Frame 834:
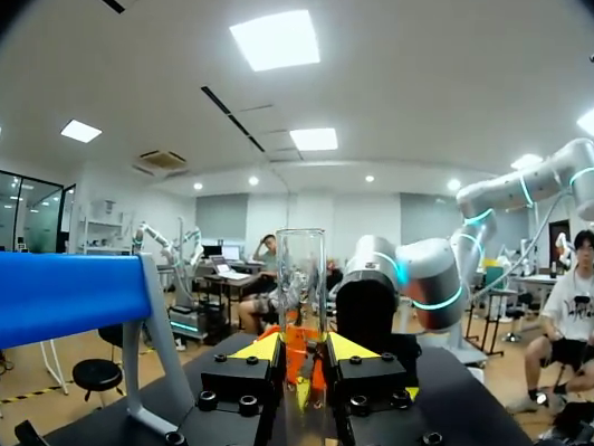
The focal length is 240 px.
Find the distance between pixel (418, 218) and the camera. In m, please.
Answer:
5.07 m
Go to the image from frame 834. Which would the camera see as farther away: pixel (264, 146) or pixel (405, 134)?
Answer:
pixel (264, 146)
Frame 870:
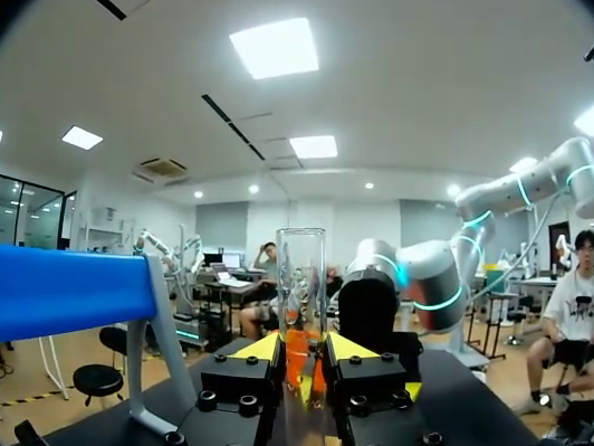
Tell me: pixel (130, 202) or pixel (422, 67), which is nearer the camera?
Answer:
pixel (422, 67)
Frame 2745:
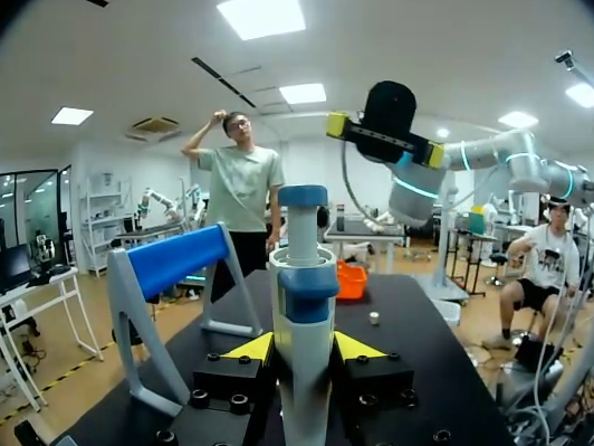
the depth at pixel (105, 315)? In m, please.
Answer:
1.82 m
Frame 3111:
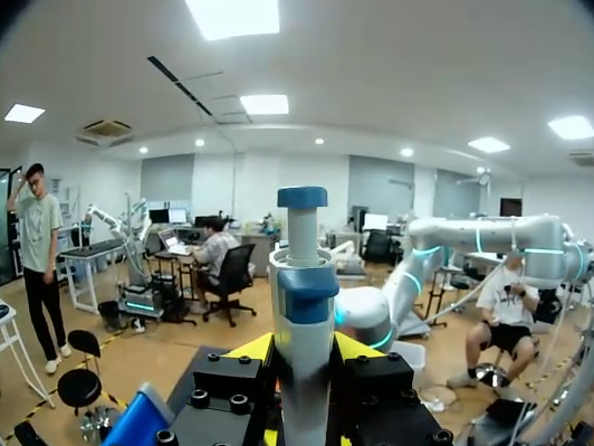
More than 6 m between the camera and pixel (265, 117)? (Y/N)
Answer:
N
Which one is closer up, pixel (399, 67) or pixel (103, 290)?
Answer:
pixel (399, 67)
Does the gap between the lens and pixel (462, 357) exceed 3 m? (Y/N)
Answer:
N
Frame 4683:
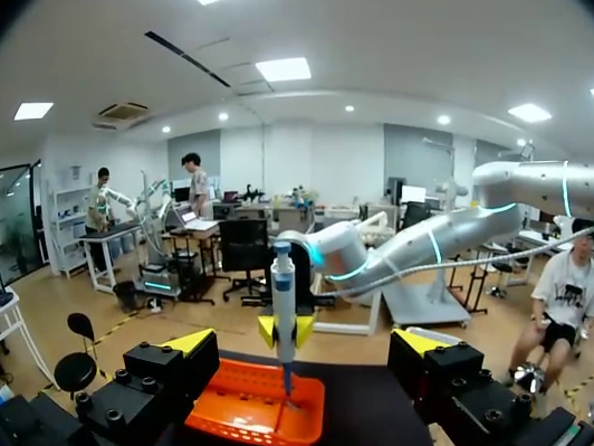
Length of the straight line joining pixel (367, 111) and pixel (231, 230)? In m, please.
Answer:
3.46 m
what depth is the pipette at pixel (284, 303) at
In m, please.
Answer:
0.23 m
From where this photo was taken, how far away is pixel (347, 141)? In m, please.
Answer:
4.85 m
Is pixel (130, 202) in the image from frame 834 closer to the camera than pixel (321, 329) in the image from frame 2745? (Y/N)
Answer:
N
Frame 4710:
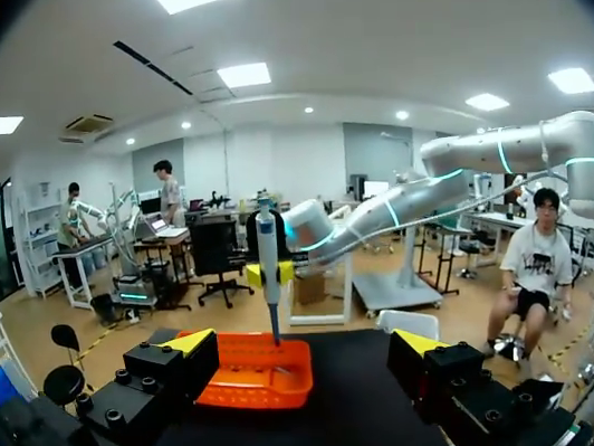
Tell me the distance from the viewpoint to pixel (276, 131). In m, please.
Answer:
4.97 m
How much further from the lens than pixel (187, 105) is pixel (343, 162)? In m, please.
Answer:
1.92 m
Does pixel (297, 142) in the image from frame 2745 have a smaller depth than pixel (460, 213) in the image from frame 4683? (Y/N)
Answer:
N
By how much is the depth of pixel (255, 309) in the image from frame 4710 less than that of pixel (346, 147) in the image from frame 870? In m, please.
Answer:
1.08 m
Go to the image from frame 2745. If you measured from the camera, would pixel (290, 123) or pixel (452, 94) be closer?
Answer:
pixel (452, 94)
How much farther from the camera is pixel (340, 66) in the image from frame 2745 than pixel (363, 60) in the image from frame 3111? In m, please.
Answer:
0.60 m
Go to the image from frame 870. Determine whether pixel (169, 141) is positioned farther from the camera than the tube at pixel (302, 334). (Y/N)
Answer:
Y
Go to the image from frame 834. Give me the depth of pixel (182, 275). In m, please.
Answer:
2.60 m
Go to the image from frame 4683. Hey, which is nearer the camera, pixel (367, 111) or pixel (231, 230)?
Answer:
pixel (231, 230)
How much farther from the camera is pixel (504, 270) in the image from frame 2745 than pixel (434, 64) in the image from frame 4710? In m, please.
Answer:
0.88 m
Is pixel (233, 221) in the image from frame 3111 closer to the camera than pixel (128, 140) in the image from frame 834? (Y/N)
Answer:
N
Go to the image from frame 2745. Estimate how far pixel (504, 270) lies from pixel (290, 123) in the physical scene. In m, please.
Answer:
4.77 m
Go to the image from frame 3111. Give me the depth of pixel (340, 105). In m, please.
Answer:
2.86 m
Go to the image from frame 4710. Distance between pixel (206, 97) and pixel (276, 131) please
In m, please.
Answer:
2.08 m
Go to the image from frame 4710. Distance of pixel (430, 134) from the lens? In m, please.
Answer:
5.04 m
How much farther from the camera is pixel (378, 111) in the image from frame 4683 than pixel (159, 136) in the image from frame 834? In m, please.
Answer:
1.07 m
